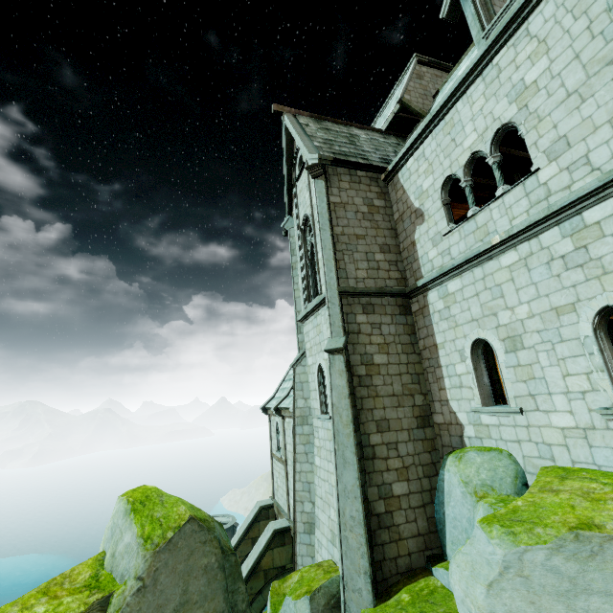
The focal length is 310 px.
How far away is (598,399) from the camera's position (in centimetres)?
609

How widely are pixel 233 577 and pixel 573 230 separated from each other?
33.2ft

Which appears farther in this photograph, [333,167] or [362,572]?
[333,167]

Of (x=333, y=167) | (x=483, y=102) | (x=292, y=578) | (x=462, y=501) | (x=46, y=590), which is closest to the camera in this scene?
(x=46, y=590)

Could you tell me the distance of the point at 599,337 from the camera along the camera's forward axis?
614cm

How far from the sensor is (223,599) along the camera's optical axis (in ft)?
17.8

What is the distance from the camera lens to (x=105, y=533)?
593cm

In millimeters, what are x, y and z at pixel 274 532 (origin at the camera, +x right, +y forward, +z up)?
(-1603, 15312, -11269)

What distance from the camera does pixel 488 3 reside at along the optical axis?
9.12 m

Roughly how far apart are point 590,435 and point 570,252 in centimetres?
379

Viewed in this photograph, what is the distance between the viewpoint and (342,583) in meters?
7.94

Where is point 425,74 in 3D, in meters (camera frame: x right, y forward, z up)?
(6.52, 16.77, 12.71)

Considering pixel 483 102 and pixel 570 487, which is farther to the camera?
pixel 483 102

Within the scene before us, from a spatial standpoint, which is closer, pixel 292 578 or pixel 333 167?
pixel 292 578

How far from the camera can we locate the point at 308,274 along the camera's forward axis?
13734mm

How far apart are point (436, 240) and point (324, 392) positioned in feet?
22.7

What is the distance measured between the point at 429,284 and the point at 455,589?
788 centimetres

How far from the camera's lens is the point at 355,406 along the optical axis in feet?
31.6

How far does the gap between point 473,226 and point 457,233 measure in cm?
60

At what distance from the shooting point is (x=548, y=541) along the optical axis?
14.8ft

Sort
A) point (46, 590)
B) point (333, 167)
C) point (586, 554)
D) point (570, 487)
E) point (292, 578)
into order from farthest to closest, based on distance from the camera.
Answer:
point (333, 167) > point (292, 578) > point (570, 487) > point (46, 590) > point (586, 554)

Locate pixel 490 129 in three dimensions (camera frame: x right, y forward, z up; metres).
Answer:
(5.07, 8.43, 4.86)

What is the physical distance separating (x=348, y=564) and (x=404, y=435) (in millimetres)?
3837
